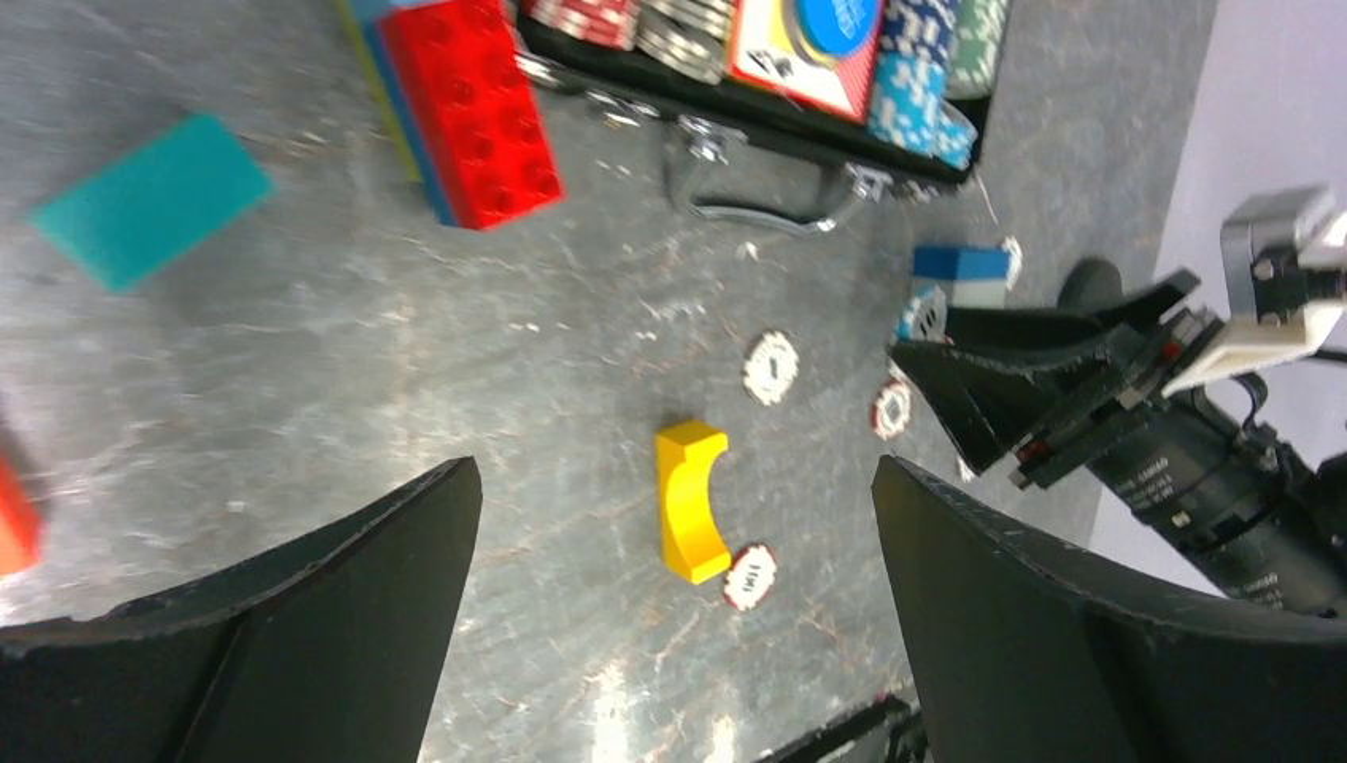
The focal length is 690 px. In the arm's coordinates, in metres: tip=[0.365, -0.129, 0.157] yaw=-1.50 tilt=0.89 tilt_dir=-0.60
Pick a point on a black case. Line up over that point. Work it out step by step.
Black case: pixel (726, 112)
Going straight down, the gripper lands at: (441, 363)
Error right in the picture ≈ 0.109 m
Error up in the picture ≈ 0.097 m
Picture right, in the arm's axes = (cos(yaw), sin(yaw)) = (cos(-1.50), sin(-1.50)) = (0.071, -0.997)
Picture up, in the arm's axes = (-sin(yaw), cos(yaw)) = (0.997, 0.071)
Move = error right × picture right + error up × picture up = 0.109 × (0.071, -0.997) + 0.097 × (0.997, 0.071) = (0.104, -0.102) m
Goal = tip + move = (0.365, -0.129) + (0.104, -0.102) = (0.469, -0.231) m
Distance to move = √(0.104² + (-0.102)²) = 0.146 m
Lined up to begin with (within 0.02 m)? 0.146 ≥ 0.02, so no
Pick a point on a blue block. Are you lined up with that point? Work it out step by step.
Blue block: pixel (142, 210)
Going straight down, the gripper lands at: (441, 363)
Error right in the picture ≈ -0.084 m
Error up in the picture ≈ 0.055 m
Picture right, in the arm's axes = (cos(yaw), sin(yaw)) = (cos(-1.50), sin(-1.50)) = (0.071, -0.997)
Picture up, in the arm's axes = (-sin(yaw), cos(yaw)) = (0.997, 0.071)
Move = error right × picture right + error up × picture up = -0.084 × (0.071, -0.997) + 0.055 × (0.997, 0.071) = (0.049, 0.088) m
Goal = tip + move = (0.365, -0.129) + (0.049, 0.088) = (0.414, -0.041) m
Distance to move = √(0.049² + 0.088²) = 0.101 m
Lined up (within 0.02 m)? 0.101 ≥ 0.02, so no
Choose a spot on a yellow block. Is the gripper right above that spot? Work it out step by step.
Yellow block: pixel (690, 444)
Going straight down, the gripper lands at: (441, 363)
Error right in the picture ≈ 0.106 m
Error up in the picture ≈ -0.049 m
Picture right, in the arm's axes = (cos(yaw), sin(yaw)) = (cos(-1.50), sin(-1.50)) = (0.071, -0.997)
Picture up, in the arm's axes = (-sin(yaw), cos(yaw)) = (0.997, 0.071)
Move = error right × picture right + error up × picture up = 0.106 × (0.071, -0.997) + (-0.049) × (0.997, 0.071) = (-0.041, -0.109) m
Goal = tip + move = (0.365, -0.129) + (-0.041, -0.109) = (0.324, -0.238) m
Distance to move = √((-0.041)² + (-0.109)²) = 0.116 m
Lined up (within 0.02 m)? 0.116 ≥ 0.02, so no
